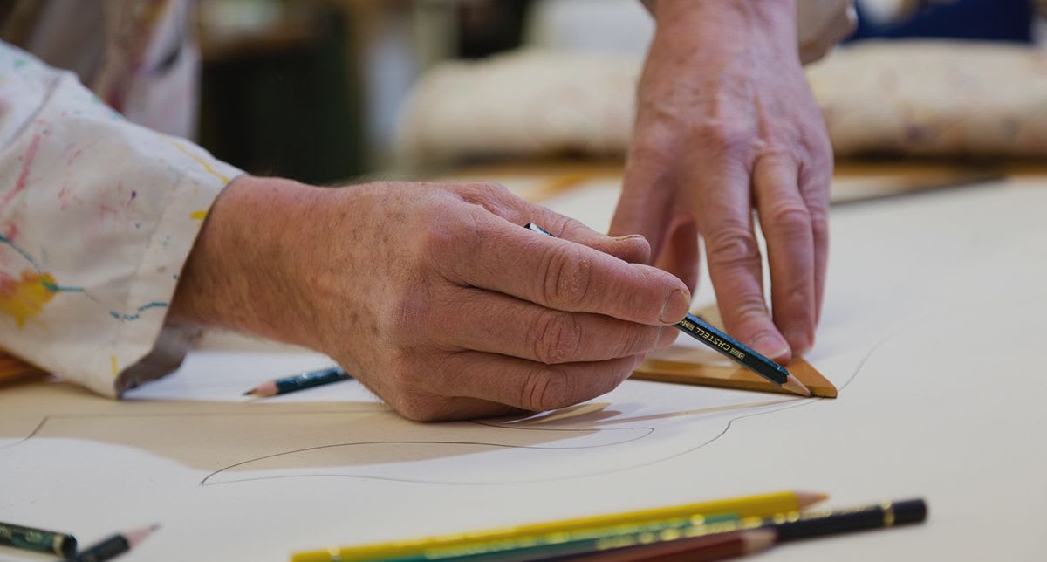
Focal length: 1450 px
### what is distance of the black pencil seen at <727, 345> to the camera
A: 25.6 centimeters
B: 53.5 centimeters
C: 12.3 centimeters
B

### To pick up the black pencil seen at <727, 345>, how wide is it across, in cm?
0.6 centimeters

